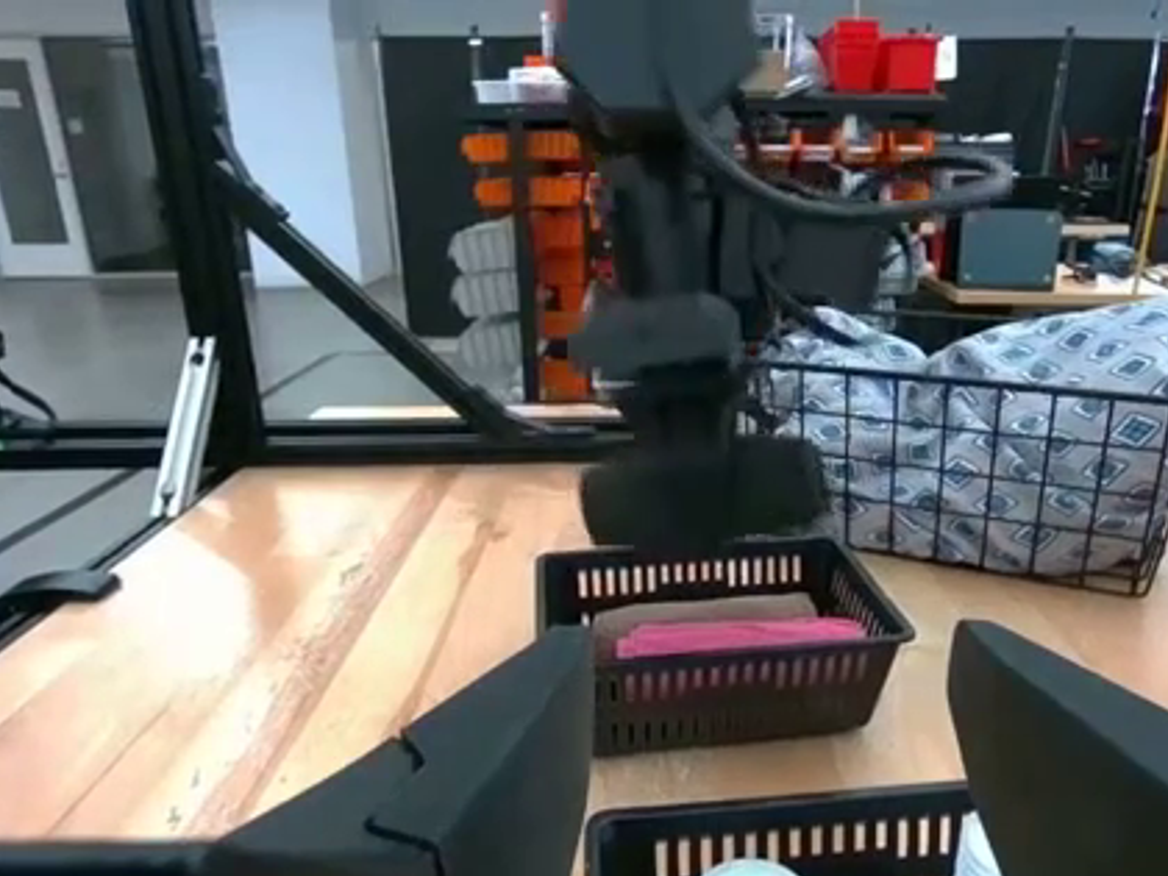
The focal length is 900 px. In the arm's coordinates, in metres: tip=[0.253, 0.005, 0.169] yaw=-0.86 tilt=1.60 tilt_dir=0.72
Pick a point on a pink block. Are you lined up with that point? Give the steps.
Pink block: at (735, 638)
Going straight down, the gripper lands: below the picture
Offset right in the picture ≈ 0.006 m
Offset up in the picture ≈ 0.251 m
Picture right, in the arm's axes = (cos(yaw), sin(yaw)) = (cos(-0.86), sin(-0.86)) = (0.652, -0.758)
Picture up, in the arm's axes = (-sin(yaw), cos(yaw)) = (0.758, 0.652)
Move = offset right × picture right + offset up × picture up = 0.006 × (0.652, -0.758) + 0.251 × (0.758, 0.652) = (0.194, 0.159) m
New position = tip + move = (0.253, 0.005) + (0.194, 0.159) = (0.447, 0.164) m
Distance to move = √(0.194² + 0.159²) = 0.251 m
Lined up (within 0.02 m)? 0.251 ≥ 0.02, so no
